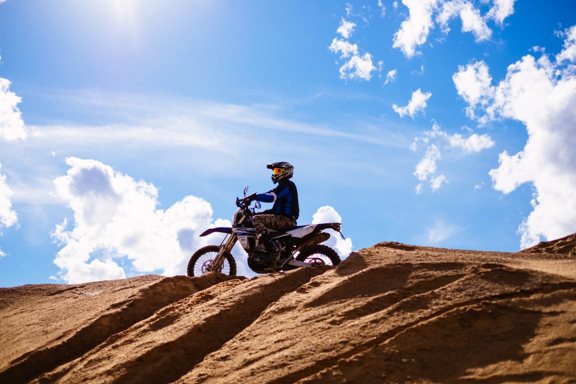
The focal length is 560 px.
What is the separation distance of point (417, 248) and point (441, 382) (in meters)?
4.06

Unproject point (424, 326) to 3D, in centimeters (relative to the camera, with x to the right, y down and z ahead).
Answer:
(139, 137, 572)

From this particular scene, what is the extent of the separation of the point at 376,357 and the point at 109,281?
862 cm

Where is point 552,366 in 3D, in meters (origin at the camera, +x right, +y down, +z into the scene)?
(2.34, 1.54, 4.96)

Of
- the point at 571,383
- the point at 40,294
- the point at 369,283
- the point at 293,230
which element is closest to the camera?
the point at 571,383

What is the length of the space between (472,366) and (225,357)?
2746 mm

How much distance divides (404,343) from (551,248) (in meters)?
7.23

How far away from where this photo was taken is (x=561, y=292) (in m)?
6.12

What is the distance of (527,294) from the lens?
612cm

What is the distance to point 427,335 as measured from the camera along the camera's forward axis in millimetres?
5633

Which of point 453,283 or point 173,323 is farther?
point 173,323

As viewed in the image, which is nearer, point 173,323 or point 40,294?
point 173,323

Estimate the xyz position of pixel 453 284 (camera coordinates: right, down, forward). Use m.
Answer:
(1.90, 1.07, 6.47)

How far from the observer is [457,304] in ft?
19.8

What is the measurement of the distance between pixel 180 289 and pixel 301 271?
2377 millimetres

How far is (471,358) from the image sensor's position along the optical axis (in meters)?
5.28

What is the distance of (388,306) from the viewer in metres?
6.31

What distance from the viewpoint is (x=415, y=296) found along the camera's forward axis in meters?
6.34

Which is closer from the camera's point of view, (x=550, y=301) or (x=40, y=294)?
(x=550, y=301)

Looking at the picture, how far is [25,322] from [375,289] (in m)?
7.28

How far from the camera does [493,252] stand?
9.14 m

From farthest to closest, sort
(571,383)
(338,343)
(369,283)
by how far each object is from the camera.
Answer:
(369,283) > (338,343) > (571,383)

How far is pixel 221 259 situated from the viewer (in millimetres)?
11453
